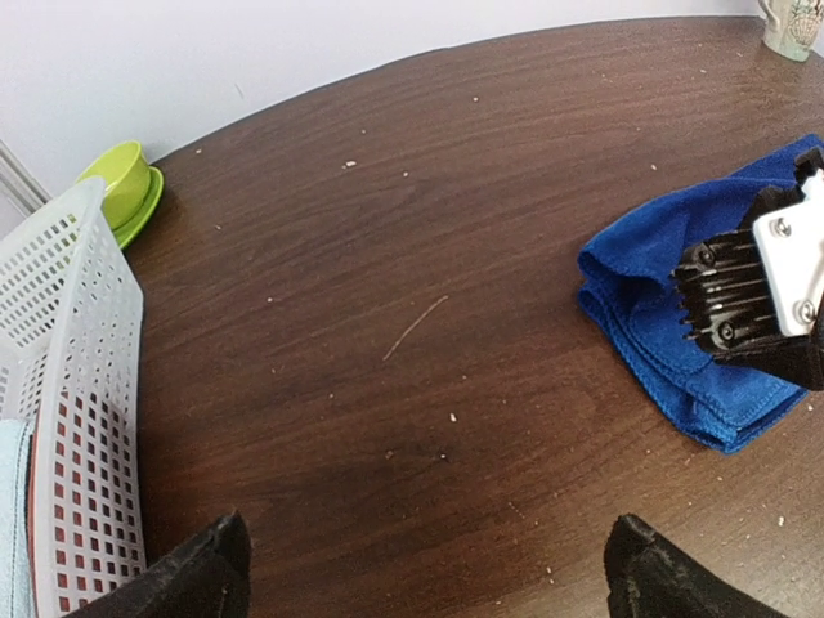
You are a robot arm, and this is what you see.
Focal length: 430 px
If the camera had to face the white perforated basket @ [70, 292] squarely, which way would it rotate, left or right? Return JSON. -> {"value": "left"}
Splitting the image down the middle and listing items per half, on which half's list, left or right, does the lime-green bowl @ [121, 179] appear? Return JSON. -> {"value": "left"}
